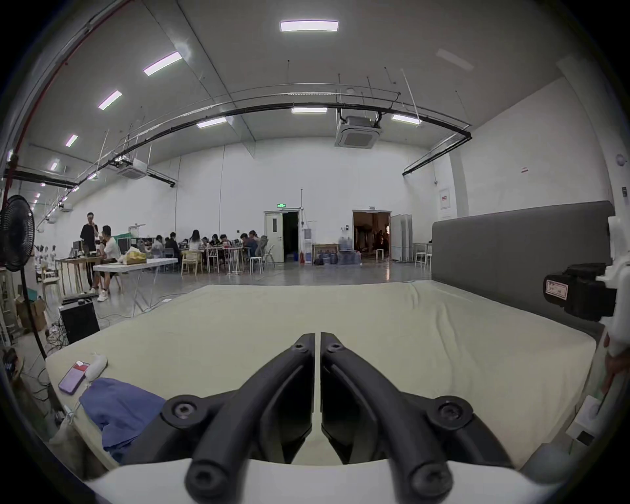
What distance separates the spot at pixel 444,370 from the camera? Use feet. Digits only. 1.2
Tell me how far into the scene the spot at pixel 458,335 sits, measured from the camera. Use feet. Digits only. 1.7
How far does the spot at pixel 458,335 sit from the spot at pixel 417,279? Use feet. Digits only. 12.2
